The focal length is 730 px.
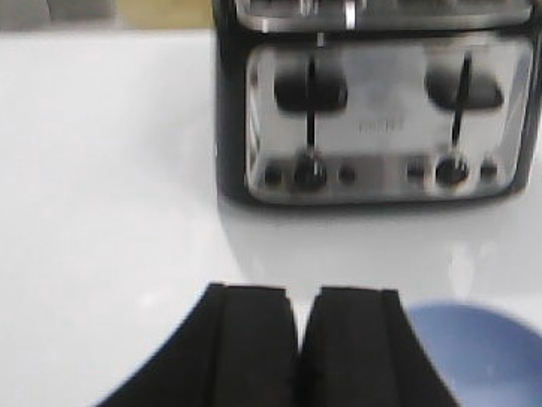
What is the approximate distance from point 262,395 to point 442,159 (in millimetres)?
515

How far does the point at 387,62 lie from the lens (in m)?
0.53

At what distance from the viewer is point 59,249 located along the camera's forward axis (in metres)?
0.59

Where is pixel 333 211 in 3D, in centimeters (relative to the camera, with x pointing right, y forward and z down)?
(5.3, 62.0, 0.7)

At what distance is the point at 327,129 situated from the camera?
56.2 centimetres

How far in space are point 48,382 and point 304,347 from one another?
0.43 metres

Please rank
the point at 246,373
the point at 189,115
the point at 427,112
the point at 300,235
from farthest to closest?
1. the point at 189,115
2. the point at 300,235
3. the point at 427,112
4. the point at 246,373

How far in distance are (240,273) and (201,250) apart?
4.1cm

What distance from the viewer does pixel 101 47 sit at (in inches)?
34.30

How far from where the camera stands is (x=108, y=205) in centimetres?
63.5

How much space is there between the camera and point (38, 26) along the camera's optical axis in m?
1.64

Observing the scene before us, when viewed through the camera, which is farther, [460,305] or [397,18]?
[397,18]

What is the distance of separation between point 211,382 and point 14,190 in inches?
23.77

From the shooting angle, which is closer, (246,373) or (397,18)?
(246,373)

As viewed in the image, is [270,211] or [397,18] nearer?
[397,18]

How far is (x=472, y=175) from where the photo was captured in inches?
23.15

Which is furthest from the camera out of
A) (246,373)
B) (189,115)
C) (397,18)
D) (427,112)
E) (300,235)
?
(189,115)

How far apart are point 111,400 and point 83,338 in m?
0.46

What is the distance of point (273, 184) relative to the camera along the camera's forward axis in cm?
58.7

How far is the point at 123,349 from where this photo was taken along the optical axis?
51.1cm

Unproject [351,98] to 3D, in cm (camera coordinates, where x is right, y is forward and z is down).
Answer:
(6.0, 54.4, -7.9)

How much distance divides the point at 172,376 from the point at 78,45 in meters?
0.84

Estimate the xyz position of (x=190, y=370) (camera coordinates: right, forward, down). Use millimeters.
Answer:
(-10, 92, 20)
